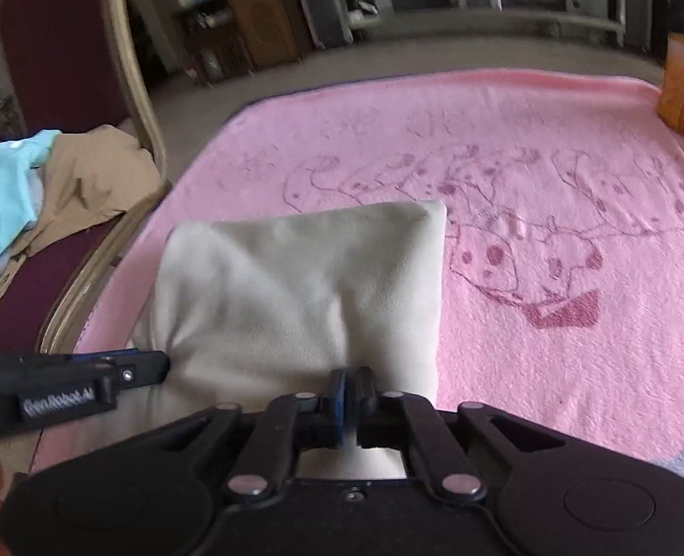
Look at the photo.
Query: Which is further off, the point at (512,137) or the point at (444,322)?
Result: the point at (512,137)
Query: Compared with the point at (161,333), is the point at (292,11) closer to the camera? Yes or no?
Result: no
Query: What is the Euclidean distance between the point at (622,45) and the point at (444,322)?
Result: around 2.384 m
Query: Is the point at (622,45) located more distant from the camera compared to the point at (281,174)? Yes or no?
Result: yes
Query: Tell me the distance from the camera to the point at (580,196).
Result: around 0.224 m
Query: The point at (161,333) to the point at (512,137), how far?
Result: around 0.321 m
Query: distance between the point at (281,174) and the point at (580,196)?
Result: around 0.260 m
